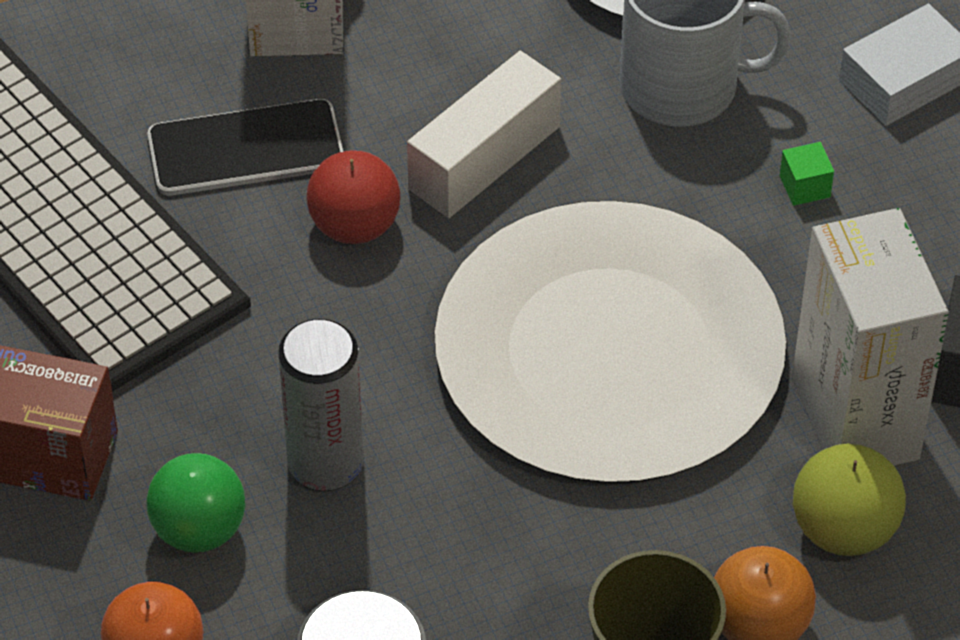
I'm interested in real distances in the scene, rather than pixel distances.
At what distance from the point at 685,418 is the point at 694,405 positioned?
0.55 inches

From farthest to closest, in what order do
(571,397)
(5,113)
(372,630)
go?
(5,113) → (571,397) → (372,630)

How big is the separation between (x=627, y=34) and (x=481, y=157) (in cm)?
14.7

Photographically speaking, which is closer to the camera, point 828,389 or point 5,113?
point 828,389

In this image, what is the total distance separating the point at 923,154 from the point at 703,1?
203 millimetres

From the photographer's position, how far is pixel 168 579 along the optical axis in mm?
2121

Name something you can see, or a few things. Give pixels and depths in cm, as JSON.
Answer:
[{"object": "can", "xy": [321, 404], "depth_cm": 207.9}, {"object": "ball", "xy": [195, 502], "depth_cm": 208.5}]

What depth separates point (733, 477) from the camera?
2.17 meters

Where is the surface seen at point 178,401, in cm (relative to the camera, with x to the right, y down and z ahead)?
(-21.3, 5.8, 221.1)

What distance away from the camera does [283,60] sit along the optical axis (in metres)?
2.41

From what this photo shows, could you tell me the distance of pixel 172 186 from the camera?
2320mm

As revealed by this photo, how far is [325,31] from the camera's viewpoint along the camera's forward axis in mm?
2390

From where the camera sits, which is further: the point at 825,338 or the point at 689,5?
the point at 689,5

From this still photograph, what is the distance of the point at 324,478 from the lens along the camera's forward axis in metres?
2.15

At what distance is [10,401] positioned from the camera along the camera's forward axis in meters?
2.12

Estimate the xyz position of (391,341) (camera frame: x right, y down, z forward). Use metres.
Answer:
(-0.063, 0.015, 2.243)

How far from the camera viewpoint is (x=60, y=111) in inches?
92.81

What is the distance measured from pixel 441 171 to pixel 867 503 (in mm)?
414
